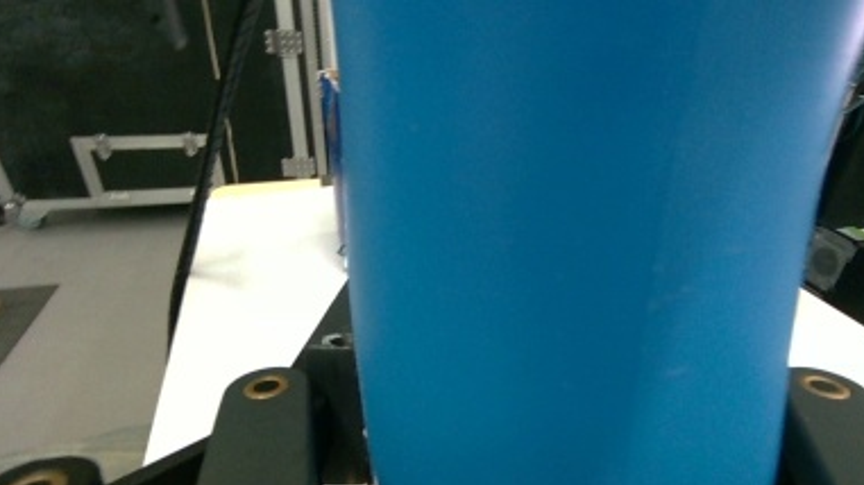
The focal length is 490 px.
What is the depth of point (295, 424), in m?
0.07
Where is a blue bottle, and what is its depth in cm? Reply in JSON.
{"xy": [588, 139], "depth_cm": 4.1}
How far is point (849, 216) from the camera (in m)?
1.46
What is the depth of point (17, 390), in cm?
121.2
